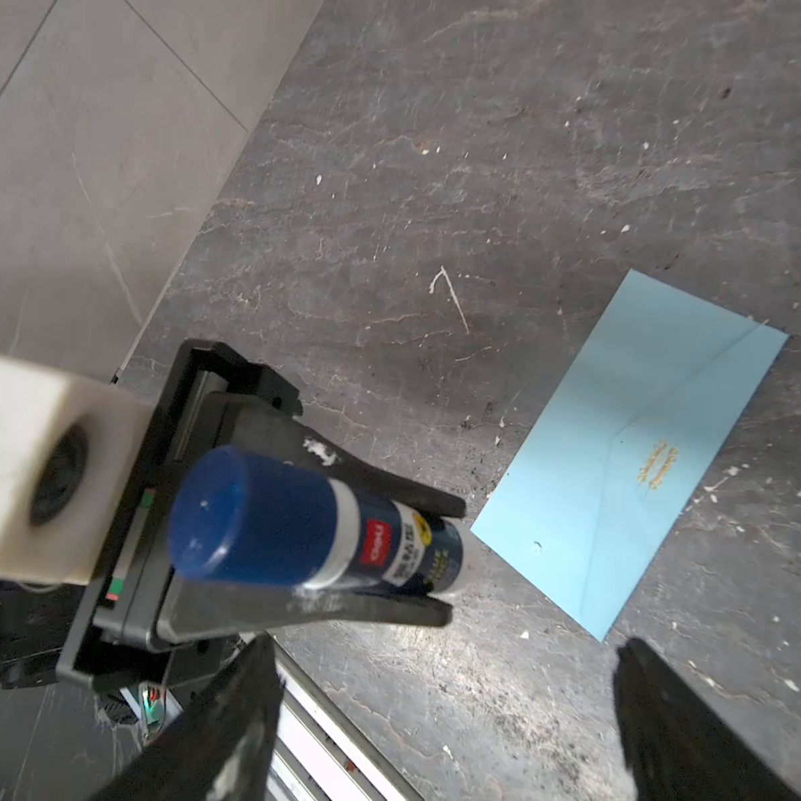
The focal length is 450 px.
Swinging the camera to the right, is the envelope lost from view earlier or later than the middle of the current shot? later
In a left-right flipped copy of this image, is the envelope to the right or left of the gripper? left
